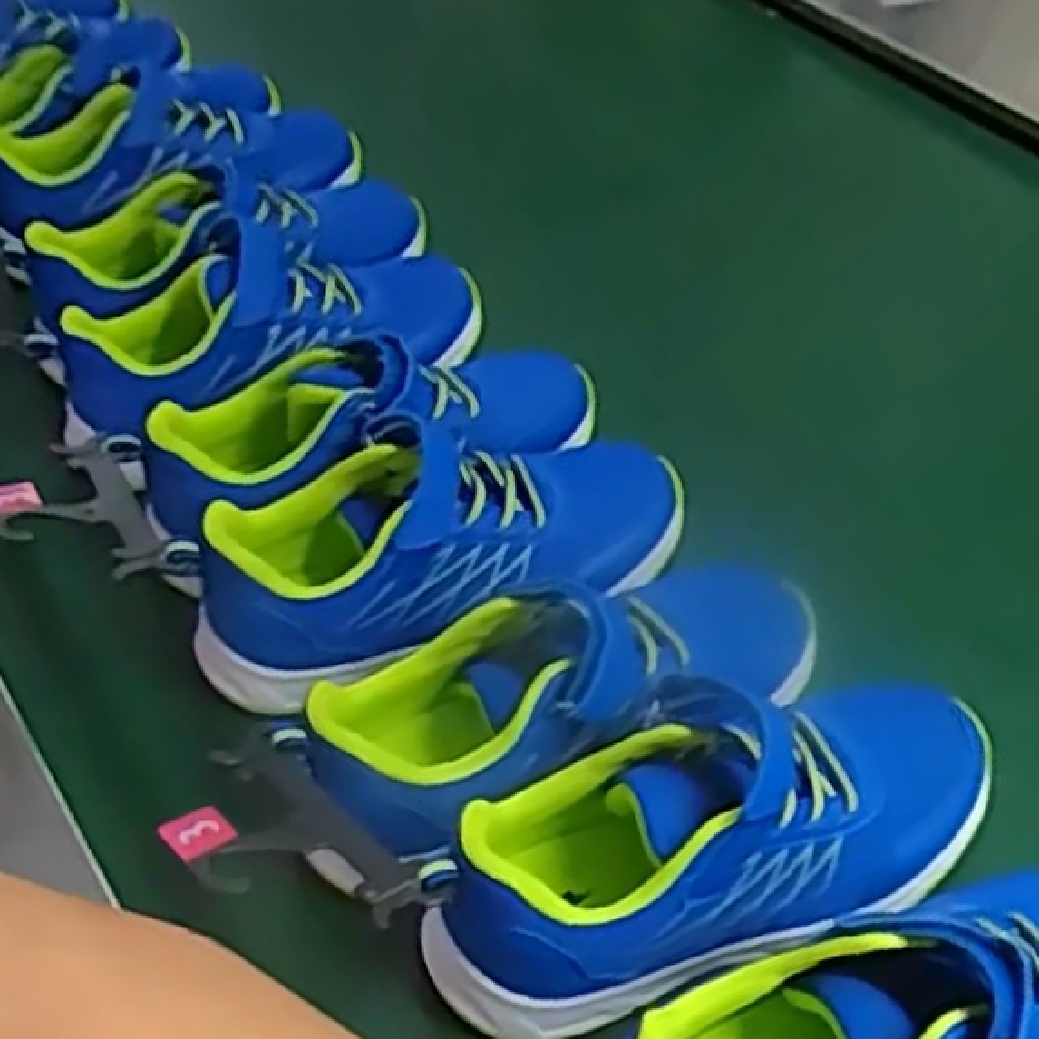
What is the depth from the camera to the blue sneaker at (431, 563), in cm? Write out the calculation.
Edge pixels: (192, 649), (677, 470)
Actual size across the view: about 23.9 cm
Size in the image = sqrt((677 - 192)^2 + (649 - 470)^2) = 517 px
Focal length: about 1280 px
Depth = focal length * actual size / size in the image = 1280 * 23.9 / 517 = 59.2 cm
